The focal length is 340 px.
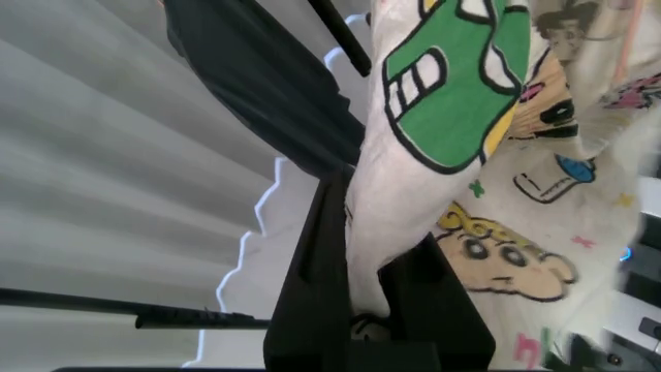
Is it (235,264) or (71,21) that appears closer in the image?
(71,21)

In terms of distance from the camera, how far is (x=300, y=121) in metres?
0.609

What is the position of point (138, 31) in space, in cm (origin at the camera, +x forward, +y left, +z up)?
(98.8, 56.3, 47.1)

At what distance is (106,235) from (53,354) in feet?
1.289

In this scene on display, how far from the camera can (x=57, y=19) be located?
0.855 metres

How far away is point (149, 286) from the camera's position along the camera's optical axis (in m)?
1.261

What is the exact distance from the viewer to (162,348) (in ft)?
4.345

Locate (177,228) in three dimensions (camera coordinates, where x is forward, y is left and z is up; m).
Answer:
(1.280, 0.576, -0.154)

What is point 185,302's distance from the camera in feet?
4.501

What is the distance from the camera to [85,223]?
103.5cm

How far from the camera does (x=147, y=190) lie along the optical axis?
1143 millimetres

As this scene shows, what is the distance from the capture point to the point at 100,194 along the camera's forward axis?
1.044 meters

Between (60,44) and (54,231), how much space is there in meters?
0.529

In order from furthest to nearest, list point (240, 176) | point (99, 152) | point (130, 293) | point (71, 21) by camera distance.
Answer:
point (240, 176)
point (130, 293)
point (99, 152)
point (71, 21)

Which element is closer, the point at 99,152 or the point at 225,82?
the point at 225,82

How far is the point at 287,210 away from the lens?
1.479 metres

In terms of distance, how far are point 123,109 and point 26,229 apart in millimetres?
431

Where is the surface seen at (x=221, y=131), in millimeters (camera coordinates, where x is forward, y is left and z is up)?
(1286, 407, 220)

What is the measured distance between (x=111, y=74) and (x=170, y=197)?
1.465ft

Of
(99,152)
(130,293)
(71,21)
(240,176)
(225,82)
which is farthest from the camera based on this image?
(240,176)

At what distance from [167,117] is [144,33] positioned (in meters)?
0.260

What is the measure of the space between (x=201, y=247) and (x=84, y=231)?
43.2cm

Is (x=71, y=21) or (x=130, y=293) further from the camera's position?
(x=130, y=293)
